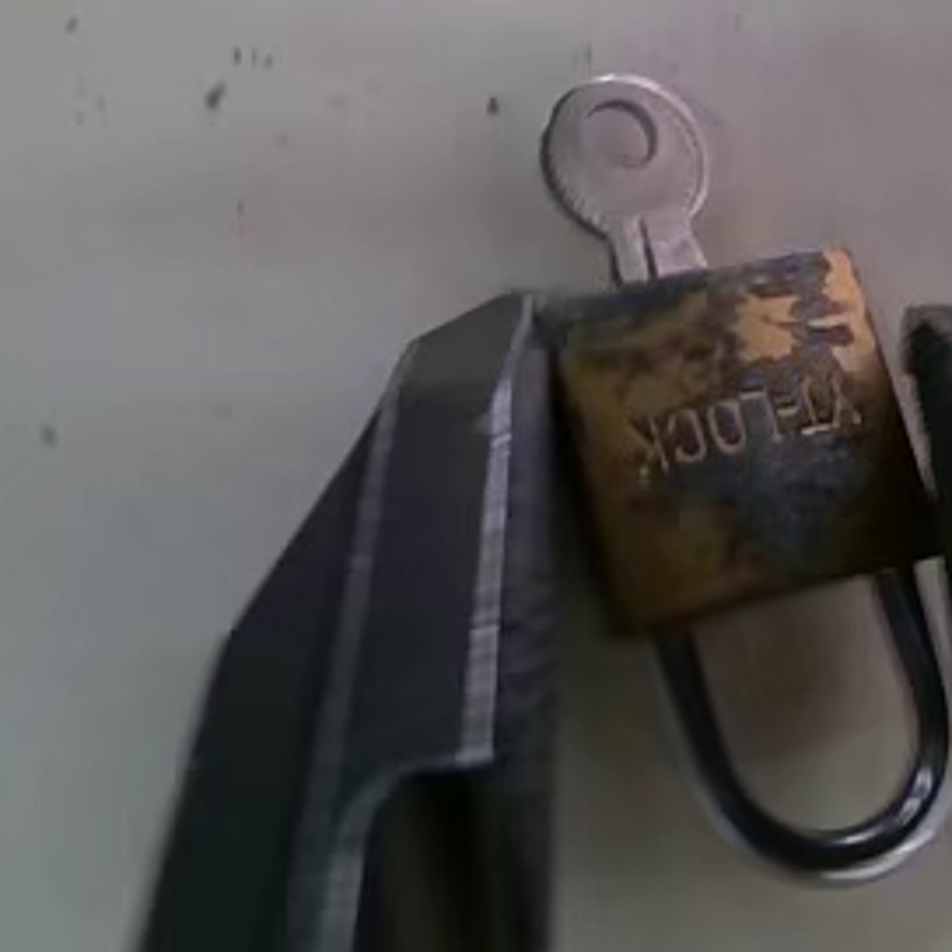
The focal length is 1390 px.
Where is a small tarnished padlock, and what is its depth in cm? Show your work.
Position in the image: (736, 418)
Endpoints: (698, 274), (778, 594)
Span in the image = sqrt((778 - 698)**2 + (594 - 274)**2) = 330 px
Real span ~ 2.2 cm
Distance = focal length * real span / span in the image = 1390 * 2.2 / 330 = 9.3 cm
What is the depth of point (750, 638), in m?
0.10
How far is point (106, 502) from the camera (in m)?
0.10
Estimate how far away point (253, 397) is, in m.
0.11
